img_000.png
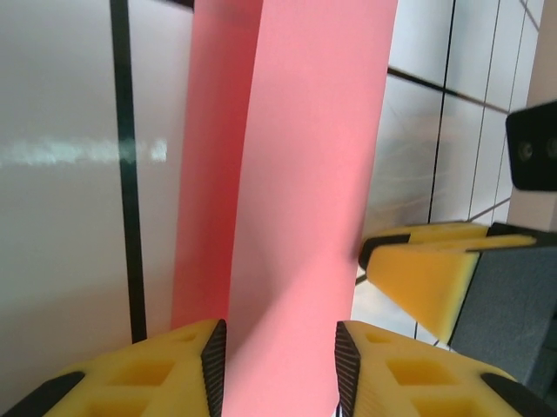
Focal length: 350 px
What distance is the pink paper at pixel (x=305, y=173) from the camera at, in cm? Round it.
Relative to the camera, the pink paper at pixel (x=305, y=173) sits at a depth of 12 centimeters.
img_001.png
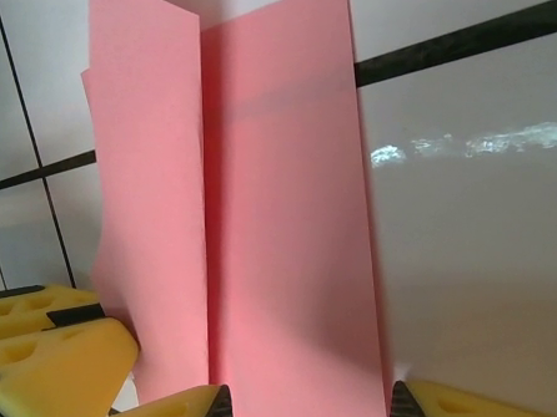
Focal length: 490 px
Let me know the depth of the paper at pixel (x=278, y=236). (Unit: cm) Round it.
The camera sees the paper at pixel (x=278, y=236) at a depth of 10 centimeters.
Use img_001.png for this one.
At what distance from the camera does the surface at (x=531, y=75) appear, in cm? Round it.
Relative to the camera, the surface at (x=531, y=75) sits at a depth of 6 centimeters.
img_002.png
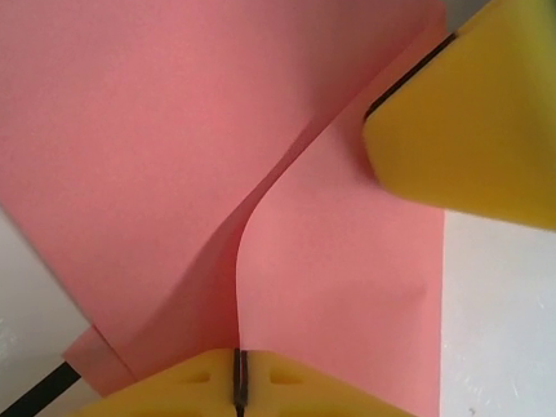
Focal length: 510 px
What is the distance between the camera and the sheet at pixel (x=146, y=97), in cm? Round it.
Looking through the camera, the sheet at pixel (x=146, y=97) is about 10 centimeters away.
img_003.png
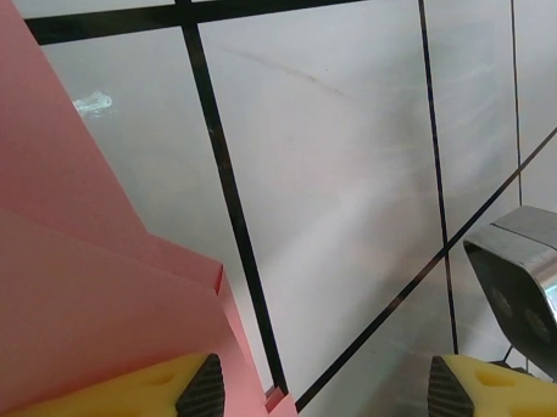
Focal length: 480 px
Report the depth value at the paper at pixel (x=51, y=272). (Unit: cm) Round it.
The range from the camera to the paper at pixel (x=51, y=272) is 8 centimeters.
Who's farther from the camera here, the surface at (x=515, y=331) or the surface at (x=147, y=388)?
Of the surface at (x=515, y=331) and the surface at (x=147, y=388), the more distant from the viewpoint is the surface at (x=515, y=331).
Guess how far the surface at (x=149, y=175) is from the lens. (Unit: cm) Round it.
As far as I can tell, the surface at (x=149, y=175) is 9 centimeters from the camera.
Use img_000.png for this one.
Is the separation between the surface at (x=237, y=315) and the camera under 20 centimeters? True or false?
true
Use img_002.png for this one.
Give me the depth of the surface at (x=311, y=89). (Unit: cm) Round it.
The estimated depth of the surface at (x=311, y=89) from the camera is 11 centimeters.
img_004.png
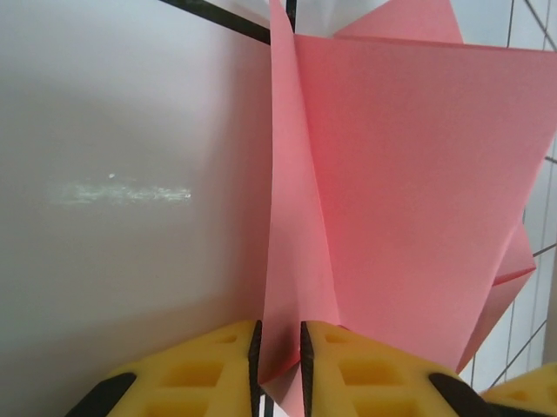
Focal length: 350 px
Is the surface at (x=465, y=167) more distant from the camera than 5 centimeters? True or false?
true
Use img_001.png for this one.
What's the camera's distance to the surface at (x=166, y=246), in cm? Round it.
The distance from the camera to the surface at (x=166, y=246) comes out to 13 centimeters.
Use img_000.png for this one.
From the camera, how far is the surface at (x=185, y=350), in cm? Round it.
Relative to the camera, the surface at (x=185, y=350) sits at a depth of 7 centimeters.
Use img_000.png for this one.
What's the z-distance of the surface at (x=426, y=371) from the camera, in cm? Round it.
The distance between the lens and the surface at (x=426, y=371) is 7 centimeters.
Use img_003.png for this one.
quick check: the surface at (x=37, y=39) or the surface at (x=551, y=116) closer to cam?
Comparing how far the surface at (x=37, y=39) and the surface at (x=551, y=116) are from the camera, the nearer is the surface at (x=37, y=39).
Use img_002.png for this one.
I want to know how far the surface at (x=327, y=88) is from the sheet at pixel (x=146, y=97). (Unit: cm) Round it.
The sheet at pixel (x=146, y=97) lies at a distance from the surface at (x=327, y=88) of about 4 centimeters.
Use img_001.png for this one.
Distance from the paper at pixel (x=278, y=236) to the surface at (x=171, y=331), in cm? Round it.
The distance from the surface at (x=171, y=331) to the paper at pixel (x=278, y=236) is 6 centimeters.
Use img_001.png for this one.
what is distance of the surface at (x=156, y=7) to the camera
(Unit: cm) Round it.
Relative to the camera, the surface at (x=156, y=7) sits at a depth of 11 centimeters.
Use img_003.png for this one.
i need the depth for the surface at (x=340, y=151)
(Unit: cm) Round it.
Seen from the camera, the surface at (x=340, y=151) lies at a depth of 13 centimeters.
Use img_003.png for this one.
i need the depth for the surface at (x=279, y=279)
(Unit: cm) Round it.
The surface at (x=279, y=279) has a depth from the camera of 12 centimeters.
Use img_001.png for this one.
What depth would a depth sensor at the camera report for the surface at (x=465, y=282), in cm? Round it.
Looking through the camera, the surface at (x=465, y=282) is about 8 centimeters away.
